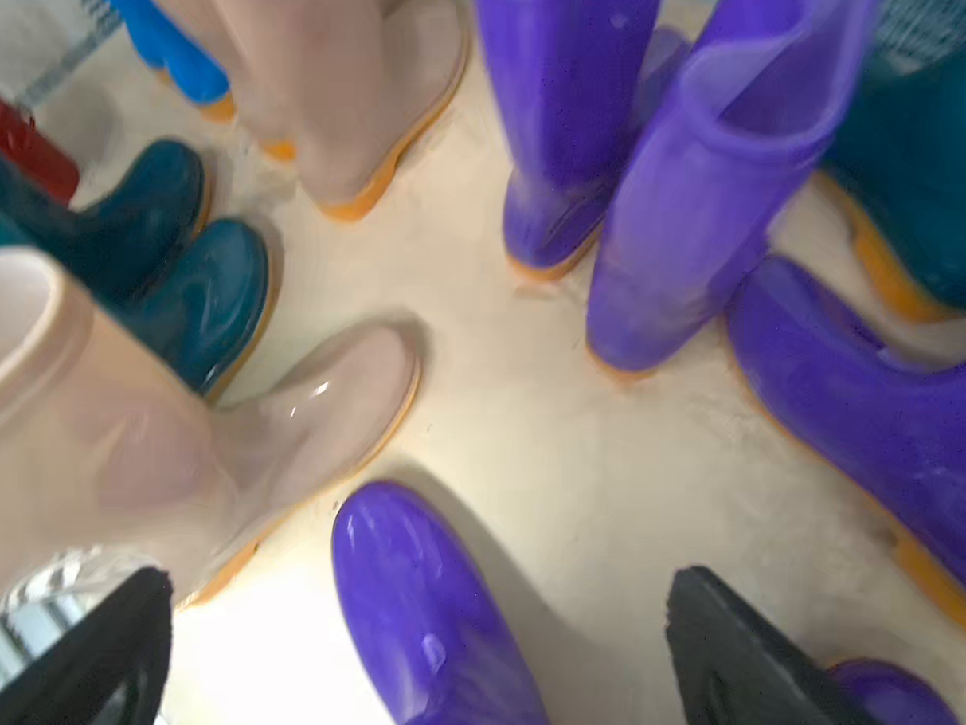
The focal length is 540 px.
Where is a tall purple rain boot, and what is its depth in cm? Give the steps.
Pixel: (741, 131)
Opposite edges: (695, 47), (836, 125)
Size in the image = sqrt((836 - 695)**2 + (125 - 47)**2) = 161 px
Actual size ~ 4.3 cm
Distance from the camera = focal length * actual size / size in the image = 540 * 4.3 / 161 = 14.4 cm
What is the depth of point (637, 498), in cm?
36.2
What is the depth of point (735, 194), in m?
0.17
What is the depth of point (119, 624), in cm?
8.0
